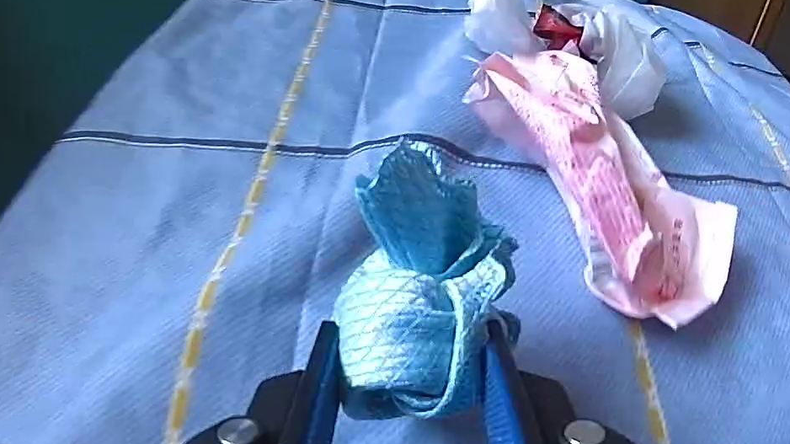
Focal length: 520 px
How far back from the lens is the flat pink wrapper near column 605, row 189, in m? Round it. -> 0.16 m
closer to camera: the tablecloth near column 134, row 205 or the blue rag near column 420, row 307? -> the blue rag
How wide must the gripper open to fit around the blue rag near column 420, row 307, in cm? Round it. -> 4 cm
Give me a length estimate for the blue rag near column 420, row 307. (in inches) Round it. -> 2 in
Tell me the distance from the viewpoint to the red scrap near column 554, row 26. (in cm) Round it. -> 25 cm
